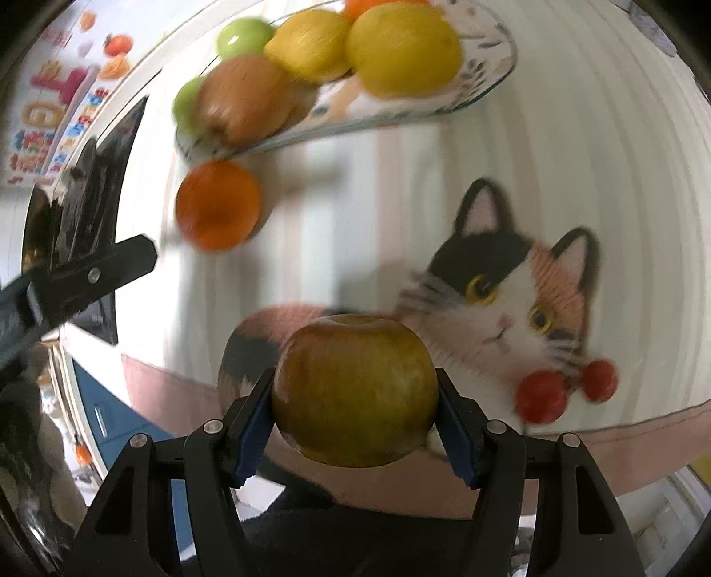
distance the spot at pixel 568,195 and the fruit dish at 489,84 In the real scene, the spot at pixel 568,195 and the fruit dish at 489,84 are separated by 7.7 centimeters, point to point.
The fruit dish at 489,84 and the spot at pixel 327,154: which is further from the camera? Ranking the fruit dish at 489,84 and the spot at pixel 327,154 by depth, the farther comes out as the spot at pixel 327,154.
Estimate how far the spot at pixel 198,106 lies from the spot at pixel 236,251 in the physical scene. Between the spot at pixel 236,251 and the spot at pixel 198,106, the distance is 11.0 centimeters.
nearer the camera? the spot at pixel 236,251 or the spot at pixel 564,210 In the depth comparison of the spot at pixel 236,251 and the spot at pixel 564,210, the closer one is the spot at pixel 564,210.
Work out how far the spot at pixel 202,215 is from the camera's viewpoint. The spot at pixel 202,215 lies at roughly 14.1 centimeters from the camera.
What depth does the camera see the spot at pixel 568,195 at? The estimated depth of the spot at pixel 568,195 from the camera is 11.5 centimeters.
Quick one: depth of the spot at pixel 198,106? The distance between the lens and the spot at pixel 198,106 is 11.3 centimeters.
depth of the spot at pixel 541,238 The picture puts the spot at pixel 541,238 at a depth of 12.4 centimeters.
